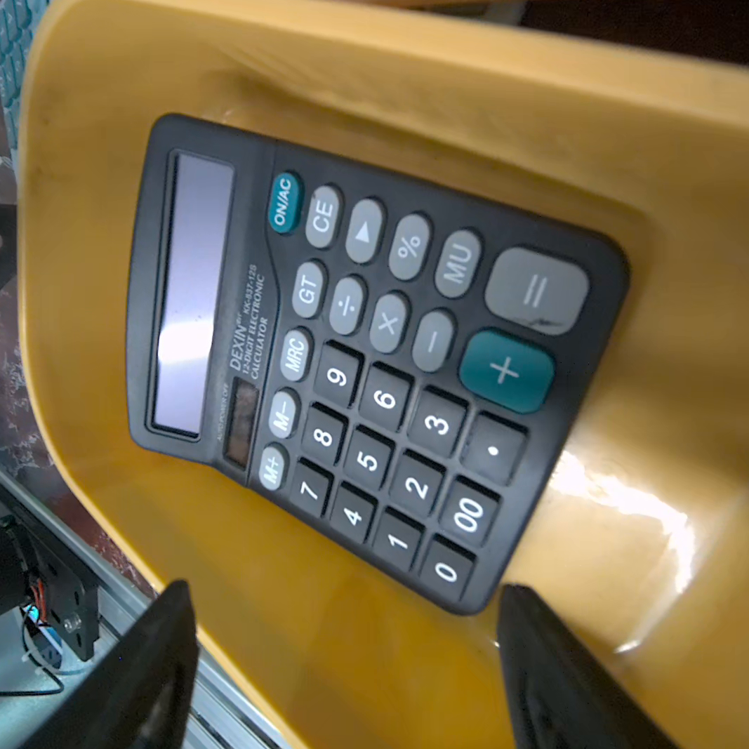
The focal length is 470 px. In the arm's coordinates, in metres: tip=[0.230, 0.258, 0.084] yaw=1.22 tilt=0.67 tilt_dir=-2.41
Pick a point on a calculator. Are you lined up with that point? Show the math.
Calculator: at (370, 322)
Where the gripper would land if lowered vertically: (454, 496)
Error right in the picture ≈ -0.026 m
Error up in the picture ≈ 0.047 m
Picture right, in the arm's axes = (cos(yaw), sin(yaw)) = (cos(1.22), sin(1.22)) = (0.344, 0.939)
Picture up, in the arm's axes = (-sin(yaw), cos(yaw)) = (-0.939, 0.344)
Move = error right · picture right + error up · picture up = -0.026 · (0.344, 0.939) + 0.047 · (-0.939, 0.344) = (-0.053, -0.008) m
New position = tip + move = (0.230, 0.258) + (-0.053, -0.008) = (0.177, 0.250) m
Length of the move = √((-0.053)² + (-0.008)²) = 0.054 m
Lined up (within 0.02 m)? 0.054 ≥ 0.02, so no
